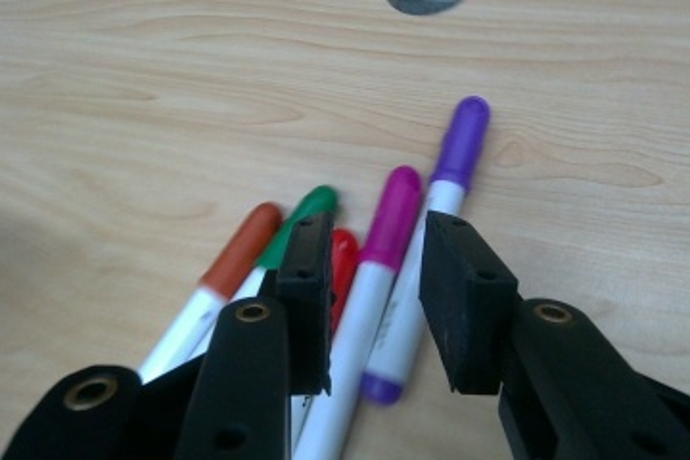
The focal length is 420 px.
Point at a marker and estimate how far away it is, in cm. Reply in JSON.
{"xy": [326, 422], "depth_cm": 14.4}
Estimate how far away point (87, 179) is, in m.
0.235
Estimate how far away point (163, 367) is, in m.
0.165
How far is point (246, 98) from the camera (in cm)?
23.4
